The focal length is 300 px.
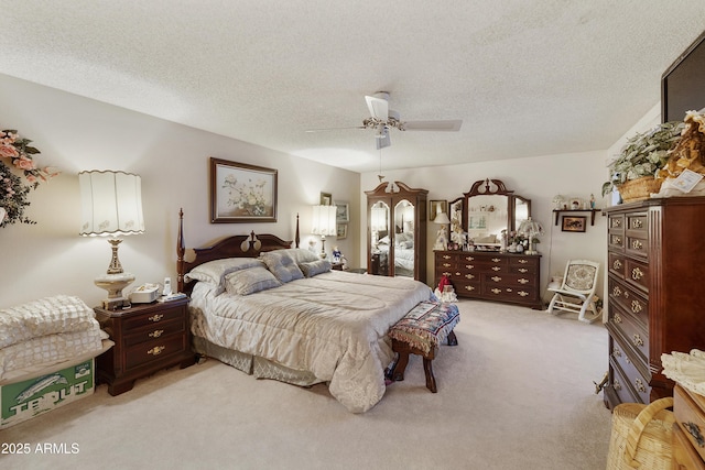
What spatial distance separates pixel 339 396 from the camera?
7.40ft

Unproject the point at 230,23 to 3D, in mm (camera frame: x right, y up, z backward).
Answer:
(-666, 1157, -1663)

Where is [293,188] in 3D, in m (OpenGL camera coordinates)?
(-0.95, 0.74, -4.89)

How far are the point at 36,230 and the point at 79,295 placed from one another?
0.62 m

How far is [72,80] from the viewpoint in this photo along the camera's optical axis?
7.71 ft

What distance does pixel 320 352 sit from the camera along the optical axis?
236cm

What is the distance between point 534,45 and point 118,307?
12.0 ft

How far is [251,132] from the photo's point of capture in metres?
3.66

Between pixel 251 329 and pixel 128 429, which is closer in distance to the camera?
pixel 128 429

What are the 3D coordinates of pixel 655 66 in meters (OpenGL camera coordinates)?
(2.09, 1.16, -2.10)

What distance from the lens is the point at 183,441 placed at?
1915 mm

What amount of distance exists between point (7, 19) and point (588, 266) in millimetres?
6346

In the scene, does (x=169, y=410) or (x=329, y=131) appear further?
(x=329, y=131)

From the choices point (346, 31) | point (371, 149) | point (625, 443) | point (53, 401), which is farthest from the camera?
point (371, 149)

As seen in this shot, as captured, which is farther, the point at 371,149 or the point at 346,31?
the point at 371,149

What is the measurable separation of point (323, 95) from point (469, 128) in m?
1.82

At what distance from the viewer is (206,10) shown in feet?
5.11

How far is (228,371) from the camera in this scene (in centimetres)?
286

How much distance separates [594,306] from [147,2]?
18.9 ft

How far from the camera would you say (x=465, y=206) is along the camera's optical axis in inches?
215

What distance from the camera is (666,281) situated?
1.34 meters

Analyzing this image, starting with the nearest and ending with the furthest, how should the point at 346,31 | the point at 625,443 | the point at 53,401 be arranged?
the point at 625,443 < the point at 346,31 < the point at 53,401

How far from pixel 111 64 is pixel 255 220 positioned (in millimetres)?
2362
